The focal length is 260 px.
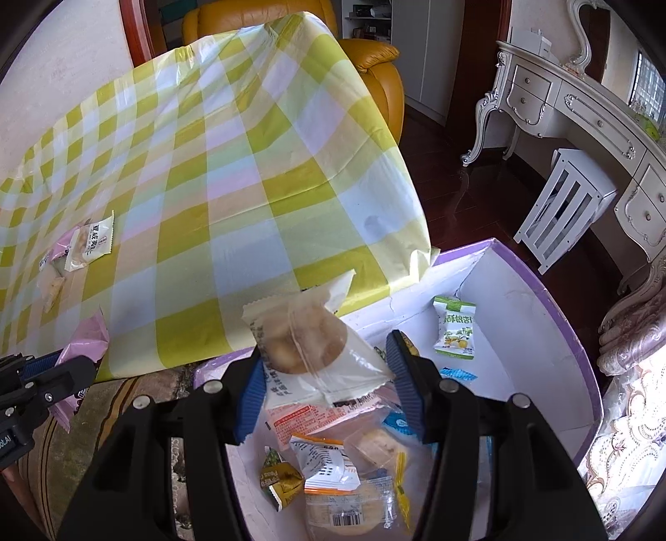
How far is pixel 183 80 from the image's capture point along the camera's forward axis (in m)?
0.373

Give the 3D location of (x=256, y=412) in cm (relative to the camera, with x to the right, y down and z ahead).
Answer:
(-2.8, 5.1, 8.2)

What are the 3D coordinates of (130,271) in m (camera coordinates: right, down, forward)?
(-0.186, -0.003, 0.184)

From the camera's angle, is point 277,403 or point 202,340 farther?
point 202,340

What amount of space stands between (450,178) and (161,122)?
1306 millimetres

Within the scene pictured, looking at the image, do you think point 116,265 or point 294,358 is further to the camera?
point 116,265

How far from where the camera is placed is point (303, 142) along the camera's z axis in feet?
0.776

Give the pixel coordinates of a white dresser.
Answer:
[583, 112]

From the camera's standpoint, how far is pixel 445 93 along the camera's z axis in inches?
52.06

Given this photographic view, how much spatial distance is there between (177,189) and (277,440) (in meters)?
0.283

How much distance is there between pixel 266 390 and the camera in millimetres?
99

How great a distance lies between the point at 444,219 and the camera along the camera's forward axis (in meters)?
1.039

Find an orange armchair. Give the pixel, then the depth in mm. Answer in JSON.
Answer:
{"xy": [375, 63], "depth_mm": 765}

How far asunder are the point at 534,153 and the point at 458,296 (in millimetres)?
1570

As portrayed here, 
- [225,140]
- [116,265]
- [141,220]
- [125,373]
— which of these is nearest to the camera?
[125,373]

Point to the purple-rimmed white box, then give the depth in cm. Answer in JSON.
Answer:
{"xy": [541, 300], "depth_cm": 19.0}

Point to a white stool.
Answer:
(562,200)

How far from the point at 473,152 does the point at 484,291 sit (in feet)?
4.231

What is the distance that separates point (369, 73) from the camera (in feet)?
2.580

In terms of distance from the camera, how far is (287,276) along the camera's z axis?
0.175 meters

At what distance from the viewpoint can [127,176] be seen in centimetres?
28.2

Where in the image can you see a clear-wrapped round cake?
(310, 346)
